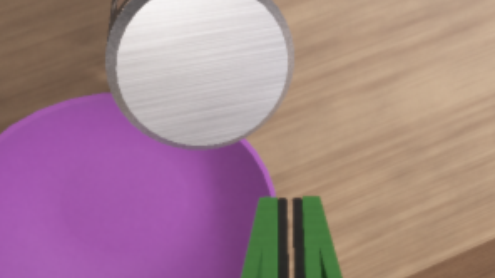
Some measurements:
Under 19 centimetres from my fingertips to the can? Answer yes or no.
Yes.
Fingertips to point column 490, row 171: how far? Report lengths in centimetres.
34.5 centimetres.
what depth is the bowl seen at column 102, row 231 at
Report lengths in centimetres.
33.9 centimetres.
